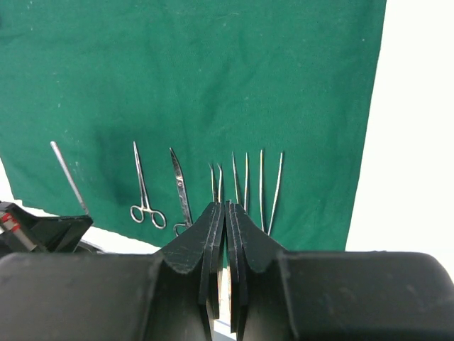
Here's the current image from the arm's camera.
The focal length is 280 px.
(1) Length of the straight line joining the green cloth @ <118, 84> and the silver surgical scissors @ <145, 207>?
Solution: 16.5 cm.
